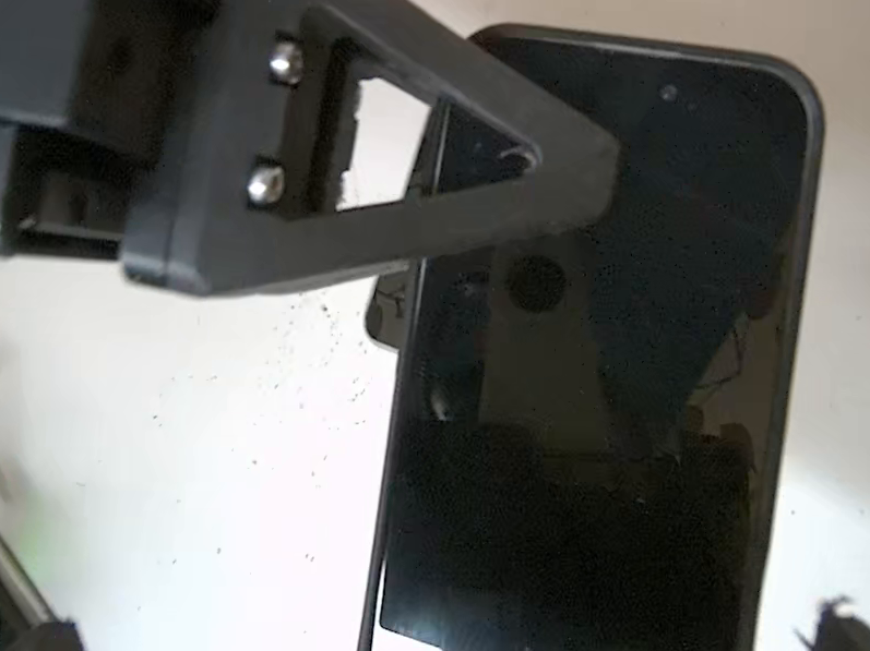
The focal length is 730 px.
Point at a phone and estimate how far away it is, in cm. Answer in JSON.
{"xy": [577, 506], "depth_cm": 14.1}
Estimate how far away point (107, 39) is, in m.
0.114
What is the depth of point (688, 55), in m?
0.141
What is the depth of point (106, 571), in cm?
40.3
